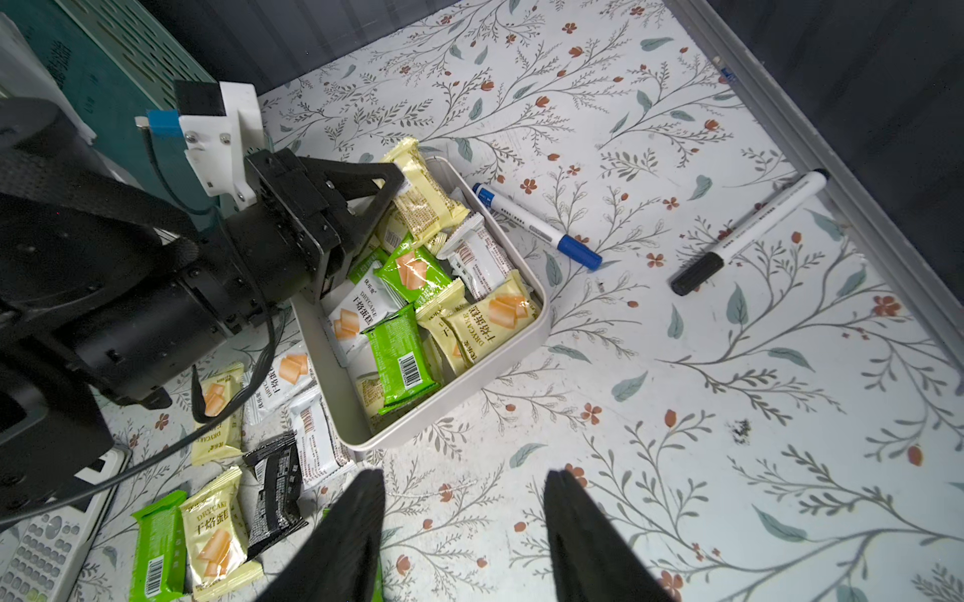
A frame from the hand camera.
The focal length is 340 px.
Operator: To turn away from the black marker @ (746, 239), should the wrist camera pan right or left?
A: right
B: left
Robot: B
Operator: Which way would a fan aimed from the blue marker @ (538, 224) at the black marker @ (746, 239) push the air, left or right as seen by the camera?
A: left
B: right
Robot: B
